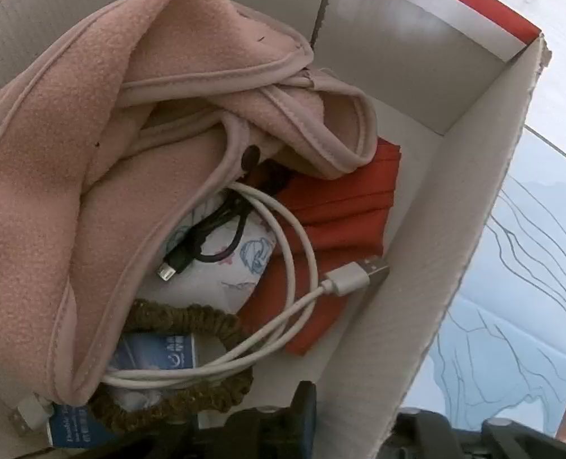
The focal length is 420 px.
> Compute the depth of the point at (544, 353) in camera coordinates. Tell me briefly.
That's 0.210 metres.
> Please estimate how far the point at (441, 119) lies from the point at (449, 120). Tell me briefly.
It comes to 0.005 metres.
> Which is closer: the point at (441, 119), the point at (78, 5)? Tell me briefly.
The point at (78, 5) is in front.
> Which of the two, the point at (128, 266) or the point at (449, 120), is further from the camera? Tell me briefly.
It's the point at (449, 120).
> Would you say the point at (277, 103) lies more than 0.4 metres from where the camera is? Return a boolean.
False
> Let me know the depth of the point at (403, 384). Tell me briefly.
Around 0.094 metres.
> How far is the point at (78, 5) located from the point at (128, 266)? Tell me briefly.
Looks like 0.145 metres.
